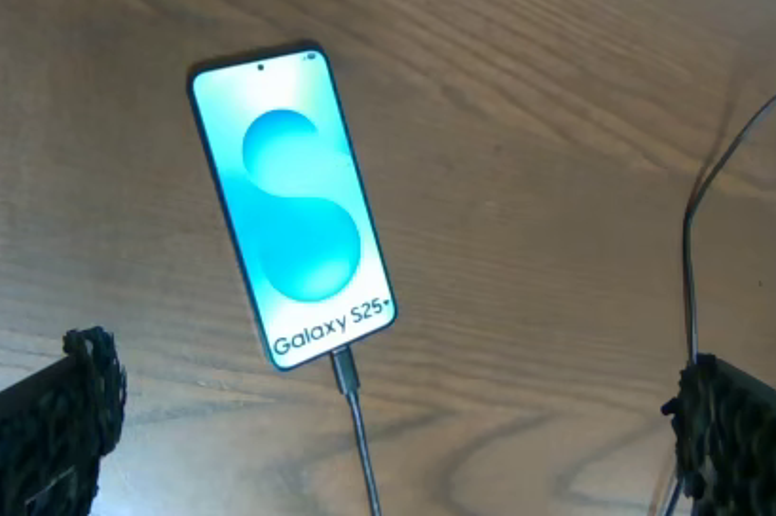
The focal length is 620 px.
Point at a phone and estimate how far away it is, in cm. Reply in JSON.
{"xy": [262, 92], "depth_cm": 31.1}
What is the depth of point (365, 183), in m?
0.35
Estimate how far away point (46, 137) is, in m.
0.27
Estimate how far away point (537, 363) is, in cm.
39.8
